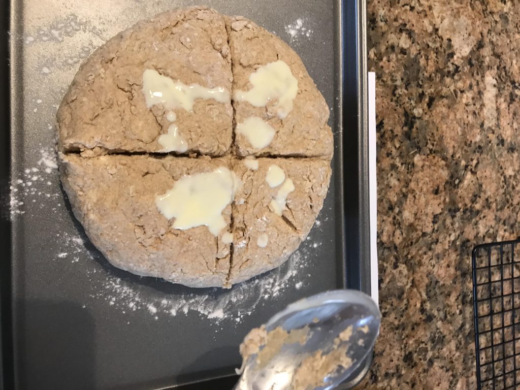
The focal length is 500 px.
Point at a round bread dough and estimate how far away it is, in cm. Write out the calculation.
Location: (146, 171)
Opposite edges: (94, 53), (294, 251)
Span in pixels = sqrt((294 - 94)^2 + (251 - 53)^2) = 281 px
Actual span: about 20.5 cm
Depth = focal length * actual span / span in pixels = 500 * 20.5 / 281 = 36.5 cm
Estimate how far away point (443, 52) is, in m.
0.490
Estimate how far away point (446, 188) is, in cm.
49.4
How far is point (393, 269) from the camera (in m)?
0.479
